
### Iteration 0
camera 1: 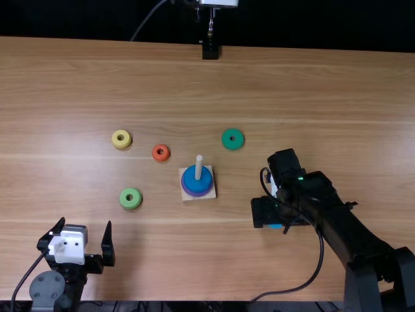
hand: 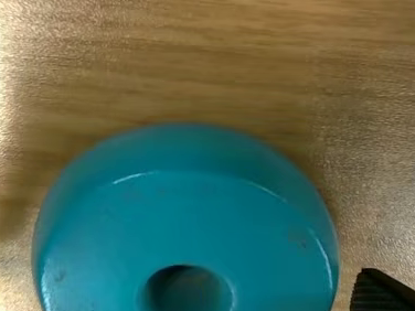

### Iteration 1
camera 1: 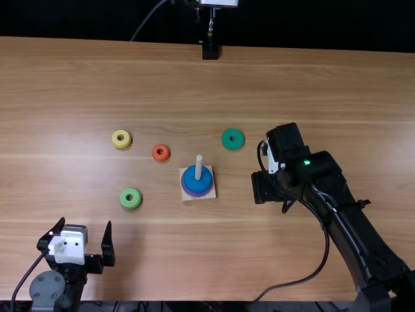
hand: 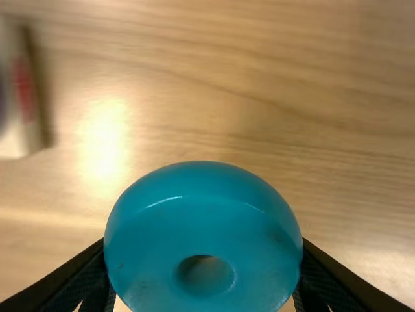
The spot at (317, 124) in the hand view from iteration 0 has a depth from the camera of 90 mm.
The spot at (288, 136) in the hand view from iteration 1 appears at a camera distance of 165 mm.
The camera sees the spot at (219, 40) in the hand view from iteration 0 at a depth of 81 mm.
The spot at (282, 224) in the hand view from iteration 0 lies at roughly 78 mm from the camera.
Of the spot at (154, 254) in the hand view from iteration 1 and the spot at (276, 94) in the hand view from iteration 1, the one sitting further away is the spot at (276, 94) in the hand view from iteration 1.
